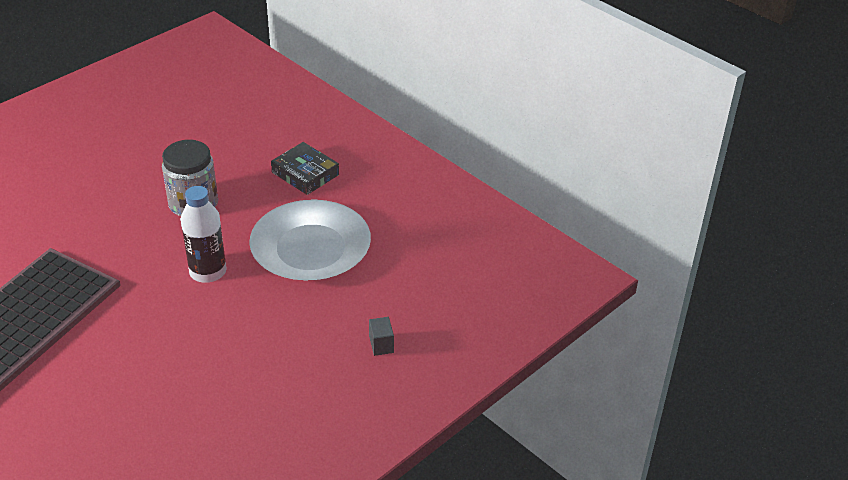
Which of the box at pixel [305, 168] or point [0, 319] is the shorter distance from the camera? point [0, 319]
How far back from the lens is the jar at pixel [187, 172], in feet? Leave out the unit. 5.4
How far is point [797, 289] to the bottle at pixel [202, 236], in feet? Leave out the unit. 5.4
